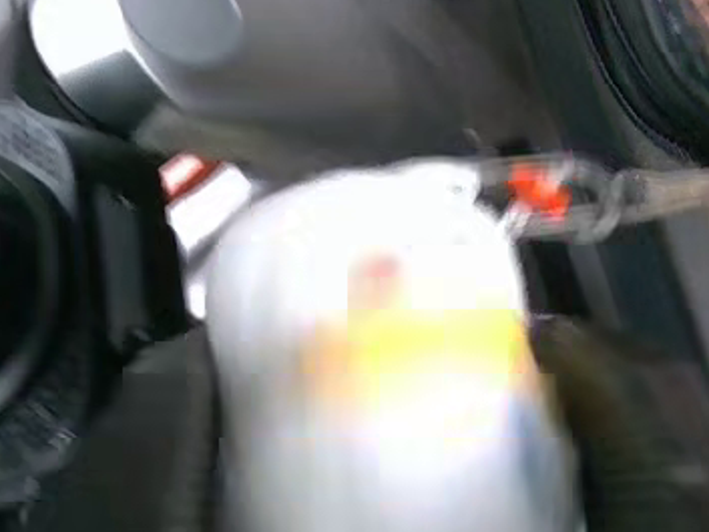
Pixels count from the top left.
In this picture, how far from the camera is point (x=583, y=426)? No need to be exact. 8 centimeters
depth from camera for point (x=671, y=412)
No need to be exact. 8 centimeters
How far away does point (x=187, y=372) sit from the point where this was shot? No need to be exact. 8 centimeters
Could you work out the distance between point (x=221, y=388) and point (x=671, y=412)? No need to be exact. 5 centimeters
